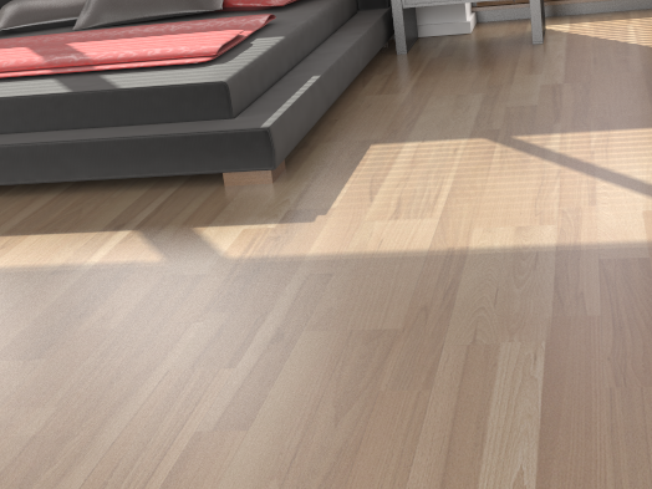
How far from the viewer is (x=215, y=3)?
197 inches

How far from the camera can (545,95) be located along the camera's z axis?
4.12 metres

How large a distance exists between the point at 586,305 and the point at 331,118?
2.02 meters

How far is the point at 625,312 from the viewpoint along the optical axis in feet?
7.46

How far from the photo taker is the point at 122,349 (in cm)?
244

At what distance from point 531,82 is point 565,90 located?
0.21m

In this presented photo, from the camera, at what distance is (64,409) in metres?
2.20

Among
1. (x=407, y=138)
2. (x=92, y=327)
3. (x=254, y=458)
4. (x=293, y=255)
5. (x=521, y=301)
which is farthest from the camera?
(x=407, y=138)

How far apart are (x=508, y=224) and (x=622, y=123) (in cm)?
99

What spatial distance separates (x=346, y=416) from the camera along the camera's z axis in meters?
2.03

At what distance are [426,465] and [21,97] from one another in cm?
237

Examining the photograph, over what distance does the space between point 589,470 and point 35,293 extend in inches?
62.3

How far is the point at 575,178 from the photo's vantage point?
124 inches

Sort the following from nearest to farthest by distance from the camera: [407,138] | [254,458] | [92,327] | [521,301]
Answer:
[254,458], [521,301], [92,327], [407,138]

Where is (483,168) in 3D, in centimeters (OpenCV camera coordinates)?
(48, -23, 334)

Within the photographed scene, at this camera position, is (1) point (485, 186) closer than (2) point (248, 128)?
Yes

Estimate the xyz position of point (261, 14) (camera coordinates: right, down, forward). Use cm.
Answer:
(-29, -103, 489)

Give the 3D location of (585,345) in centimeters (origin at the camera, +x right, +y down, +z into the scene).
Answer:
(51, 20, 216)

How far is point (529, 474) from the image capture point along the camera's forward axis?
5.82 feet

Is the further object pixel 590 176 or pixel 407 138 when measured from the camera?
pixel 407 138

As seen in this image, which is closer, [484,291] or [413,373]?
[413,373]

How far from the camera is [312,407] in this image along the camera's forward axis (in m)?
2.08

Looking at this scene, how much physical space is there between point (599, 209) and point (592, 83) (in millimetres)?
1466
